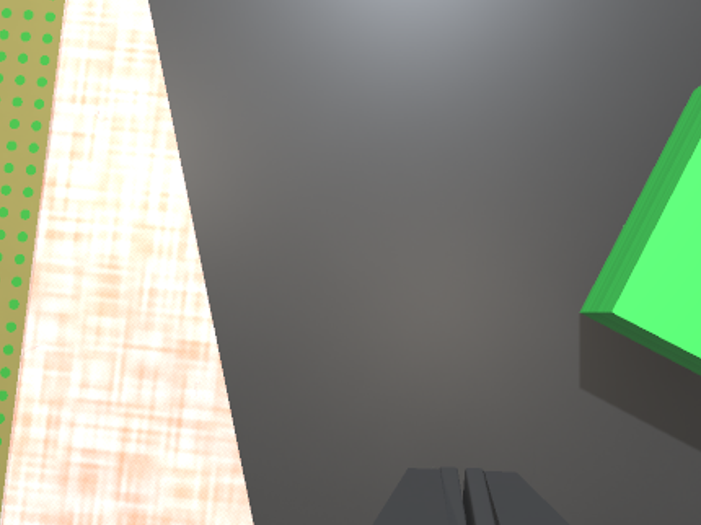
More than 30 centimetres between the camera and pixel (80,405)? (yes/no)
no
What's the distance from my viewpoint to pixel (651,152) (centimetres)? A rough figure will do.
17 centimetres or so.
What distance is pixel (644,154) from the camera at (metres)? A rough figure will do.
Roughly 0.17 metres from the viewpoint.
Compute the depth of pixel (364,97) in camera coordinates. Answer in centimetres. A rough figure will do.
Roughly 17 centimetres from the viewpoint.
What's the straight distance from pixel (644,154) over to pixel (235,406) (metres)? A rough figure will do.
Estimated: 0.13 metres.
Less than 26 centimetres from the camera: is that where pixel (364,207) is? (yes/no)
yes
